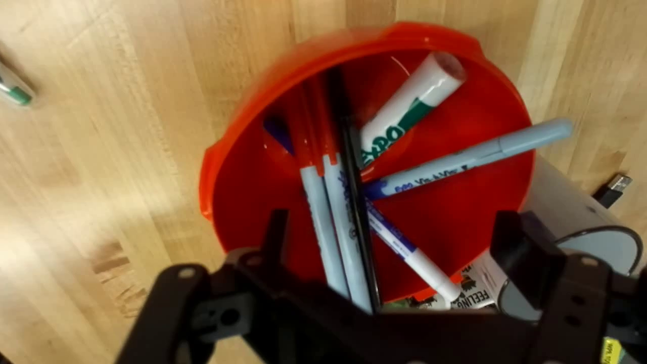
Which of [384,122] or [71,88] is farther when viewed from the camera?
[71,88]

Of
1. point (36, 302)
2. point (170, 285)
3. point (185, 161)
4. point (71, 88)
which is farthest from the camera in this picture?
point (36, 302)

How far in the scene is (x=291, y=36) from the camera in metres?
0.192

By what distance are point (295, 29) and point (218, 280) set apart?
135mm

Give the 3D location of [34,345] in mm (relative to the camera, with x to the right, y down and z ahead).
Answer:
(-235, 132, 300)

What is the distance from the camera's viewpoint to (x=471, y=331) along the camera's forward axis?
0.288 ft

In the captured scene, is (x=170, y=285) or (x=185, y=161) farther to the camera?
(x=185, y=161)

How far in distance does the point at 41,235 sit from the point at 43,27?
13.6 centimetres

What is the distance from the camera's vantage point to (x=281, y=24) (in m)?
0.188

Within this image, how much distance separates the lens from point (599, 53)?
22.4 centimetres

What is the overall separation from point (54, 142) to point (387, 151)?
191mm

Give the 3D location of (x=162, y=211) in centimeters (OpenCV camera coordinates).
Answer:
(-10.6, 1.9, 24.2)

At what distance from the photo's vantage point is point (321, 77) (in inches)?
7.23

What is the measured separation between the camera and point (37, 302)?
10.76 inches

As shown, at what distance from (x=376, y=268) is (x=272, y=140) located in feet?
0.304

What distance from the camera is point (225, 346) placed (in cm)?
34.3

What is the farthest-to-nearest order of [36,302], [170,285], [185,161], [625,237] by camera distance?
[36,302], [185,161], [625,237], [170,285]

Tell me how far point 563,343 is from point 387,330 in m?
0.035

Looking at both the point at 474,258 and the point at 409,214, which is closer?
the point at 474,258

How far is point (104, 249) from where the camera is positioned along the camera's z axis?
0.254m

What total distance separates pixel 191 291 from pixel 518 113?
0.431 feet

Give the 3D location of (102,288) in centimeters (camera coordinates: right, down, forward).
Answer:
(-16.4, 7.9, 27.4)

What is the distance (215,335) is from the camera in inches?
4.40
